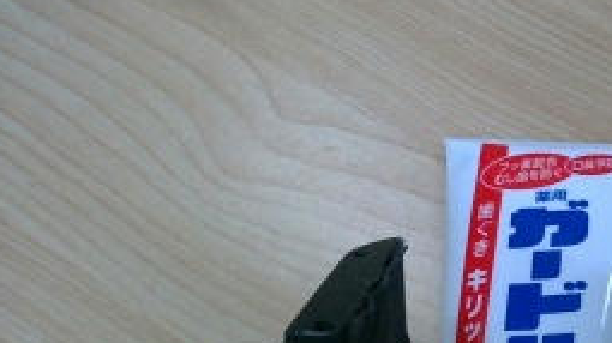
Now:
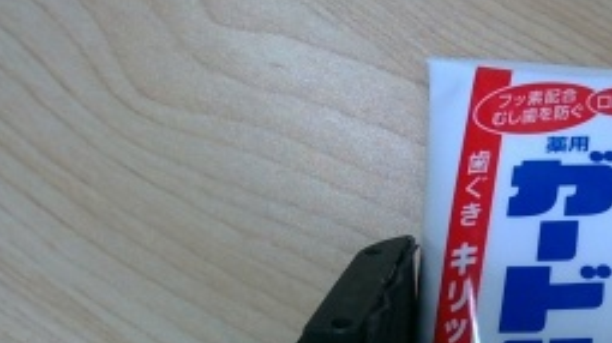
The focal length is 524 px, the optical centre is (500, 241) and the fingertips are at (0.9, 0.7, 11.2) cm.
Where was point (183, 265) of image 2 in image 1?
[254, 301]
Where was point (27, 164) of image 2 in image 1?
[137, 229]
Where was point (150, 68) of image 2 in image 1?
[231, 153]
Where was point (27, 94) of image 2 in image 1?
[138, 176]
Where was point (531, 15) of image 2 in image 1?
[521, 106]
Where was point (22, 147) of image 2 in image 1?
[134, 216]
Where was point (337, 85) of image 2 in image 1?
[375, 161]
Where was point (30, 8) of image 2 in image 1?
[144, 114]
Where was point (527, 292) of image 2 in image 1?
[524, 302]
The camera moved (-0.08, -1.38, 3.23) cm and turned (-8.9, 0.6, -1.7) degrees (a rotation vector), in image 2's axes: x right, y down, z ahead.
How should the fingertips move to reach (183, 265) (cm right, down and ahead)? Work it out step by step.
In image 1: (254, 301)
Lens distortion: small
With the camera's turn undone = (254, 301) rotated by (8.9, -0.6, 1.7) degrees = (248, 212)
Parallax in x = 248 - 183 = 65 px
Pixels from centre = 248 - 500 = -252 px
Depth = (focal length * move right - pixels from centre * move ahead) / parallax = (524 * (-0.08) - (-252) * 3.23) / 65 = (-41.92 - (-813.96)) / 65 = 772.04 / 65 = 11.9 cm
Right of the camera = (x - centre x) * depth / focal length = (183 - 500) * 11.9 / 524 = -7.2 cm
Down from the camera = (y - centre y) * depth / focal length = (265 - 241) * 11.9 / 524 = 0.5 cm
Offset = (right, down, depth) - fingertips = (-7.2, 0.5, 11.9) - (0.9, 0.7, 11.2) = (-8.1, -0.2, 0.7) cm
Is that point where the fingertips would close? no
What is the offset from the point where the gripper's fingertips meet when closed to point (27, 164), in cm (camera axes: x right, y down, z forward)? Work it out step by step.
In image 1: (137, 229)
Lens distortion: small
With the camera's turn undone = (137, 229) rotated by (8.9, -0.6, 1.7) degrees = (124, 135)
Parallax in x = 124 - 27 = 97 px
Pixels from centre = 124 - 500 = -376 px
Depth = (focal length * move right - pixels from centre * move ahead) / parallax = (524 * (-0.08) - (-376) * 3.23) / 97 = (-41.92 - (-1214.48)) / 97 = 1172.56 / 97 = 12.1 cm
Right of the camera = (x - centre x) * depth / focal length = (27 - 500) * 12.1 / 524 = -10.9 cm
Down from the camera = (y - centre y) * depth / focal length = (164 - 241) * 12.1 / 524 = -1.8 cm
Offset = (right, down, depth) - fingertips = (-10.9, -1.8, 12.1) - (0.9, 0.7, 11.2) = (-11.8, -2.5, 0.9) cm
Is that point where the fingertips would close? no
